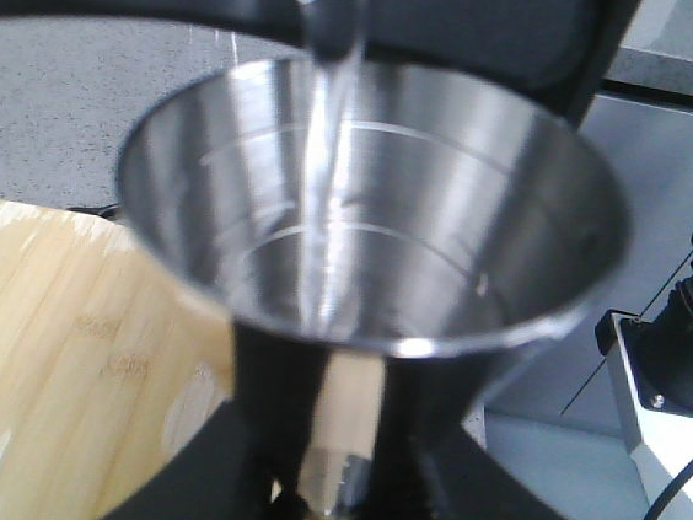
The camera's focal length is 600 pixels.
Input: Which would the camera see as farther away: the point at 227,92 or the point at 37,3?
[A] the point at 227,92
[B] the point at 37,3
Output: A
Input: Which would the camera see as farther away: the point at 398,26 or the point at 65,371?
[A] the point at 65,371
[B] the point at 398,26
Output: A
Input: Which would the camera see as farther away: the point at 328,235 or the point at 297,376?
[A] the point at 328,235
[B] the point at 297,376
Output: A
